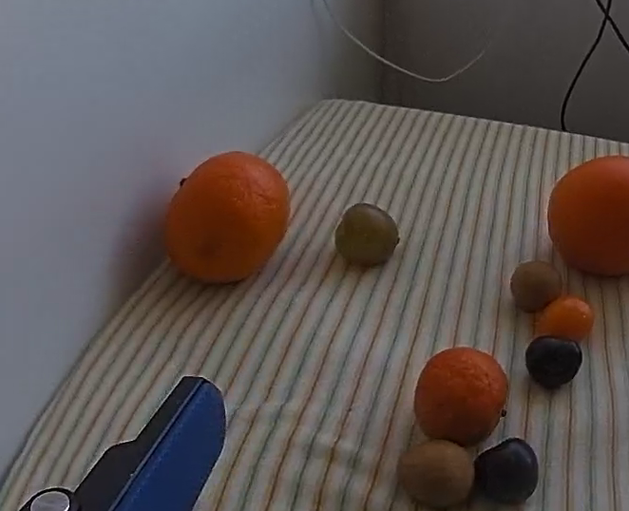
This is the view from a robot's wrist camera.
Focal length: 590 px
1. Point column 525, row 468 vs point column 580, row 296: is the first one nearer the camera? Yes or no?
Yes
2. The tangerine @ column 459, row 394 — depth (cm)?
Around 20.1 cm
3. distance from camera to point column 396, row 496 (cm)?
Around 20.1 cm
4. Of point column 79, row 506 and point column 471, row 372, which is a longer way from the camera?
Point column 471, row 372
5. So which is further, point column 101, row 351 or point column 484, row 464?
Point column 101, row 351
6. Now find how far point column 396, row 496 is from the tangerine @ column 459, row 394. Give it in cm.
Around 4.5 cm
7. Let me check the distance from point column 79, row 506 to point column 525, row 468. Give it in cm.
Around 16.5 cm
